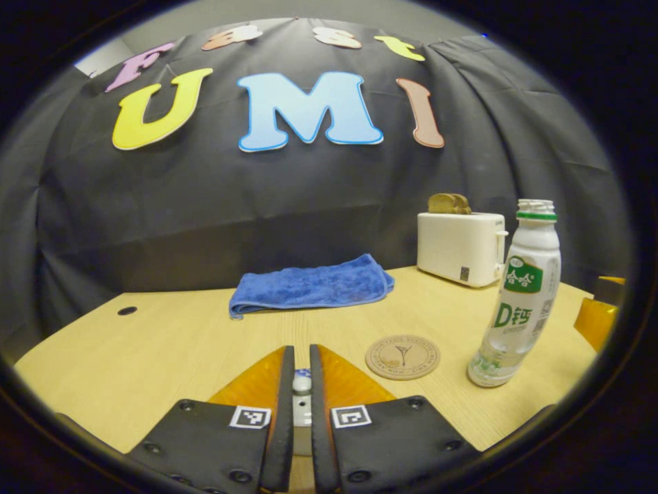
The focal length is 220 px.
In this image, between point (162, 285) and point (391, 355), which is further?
point (162, 285)

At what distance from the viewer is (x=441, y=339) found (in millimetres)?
264

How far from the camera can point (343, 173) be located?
0.524m

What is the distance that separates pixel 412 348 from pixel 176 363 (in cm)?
33.5

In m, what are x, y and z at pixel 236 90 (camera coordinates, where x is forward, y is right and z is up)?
(0.437, -0.248, 0.531)

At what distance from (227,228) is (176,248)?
161mm

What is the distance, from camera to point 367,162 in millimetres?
531

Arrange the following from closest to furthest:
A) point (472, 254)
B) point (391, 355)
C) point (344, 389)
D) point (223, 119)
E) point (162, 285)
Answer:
point (344, 389) → point (391, 355) → point (472, 254) → point (223, 119) → point (162, 285)

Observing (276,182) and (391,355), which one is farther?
(276,182)

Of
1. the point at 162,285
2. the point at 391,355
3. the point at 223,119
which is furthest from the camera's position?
the point at 162,285

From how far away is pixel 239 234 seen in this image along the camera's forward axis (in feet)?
1.650

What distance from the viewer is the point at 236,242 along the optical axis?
506 millimetres

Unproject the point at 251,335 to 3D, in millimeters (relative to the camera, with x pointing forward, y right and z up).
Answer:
(319, -124, -168)

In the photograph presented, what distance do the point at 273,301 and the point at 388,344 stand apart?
0.791 feet

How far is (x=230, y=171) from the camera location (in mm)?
471

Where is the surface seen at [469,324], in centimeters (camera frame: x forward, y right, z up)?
(28.6, 23.9, -14.0)

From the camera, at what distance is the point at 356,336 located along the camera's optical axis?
0.309 meters

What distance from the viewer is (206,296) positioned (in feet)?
1.559

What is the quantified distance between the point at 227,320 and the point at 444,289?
0.461 meters

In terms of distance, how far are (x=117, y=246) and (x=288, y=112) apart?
0.656m

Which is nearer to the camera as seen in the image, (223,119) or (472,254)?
(472,254)

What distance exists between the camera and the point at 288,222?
1.713ft

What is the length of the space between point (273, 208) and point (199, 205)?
191mm
